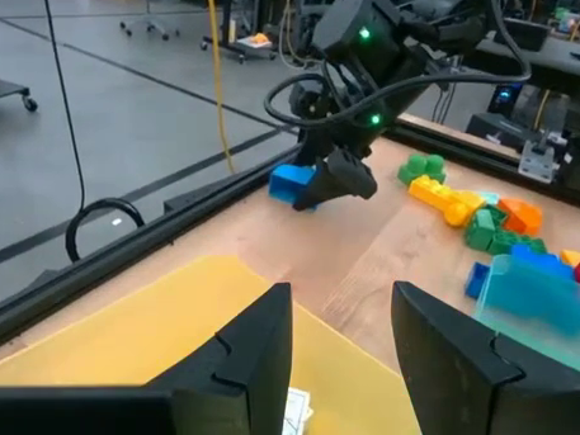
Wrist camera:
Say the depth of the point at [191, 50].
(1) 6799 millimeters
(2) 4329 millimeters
2

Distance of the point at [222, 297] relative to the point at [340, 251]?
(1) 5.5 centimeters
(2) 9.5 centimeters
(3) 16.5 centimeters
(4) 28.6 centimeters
3

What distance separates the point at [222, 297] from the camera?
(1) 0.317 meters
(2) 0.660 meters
1

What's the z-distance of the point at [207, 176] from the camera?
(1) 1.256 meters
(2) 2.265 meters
2

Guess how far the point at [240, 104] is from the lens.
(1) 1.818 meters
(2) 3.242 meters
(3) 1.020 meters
2

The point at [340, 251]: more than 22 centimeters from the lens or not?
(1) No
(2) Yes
2

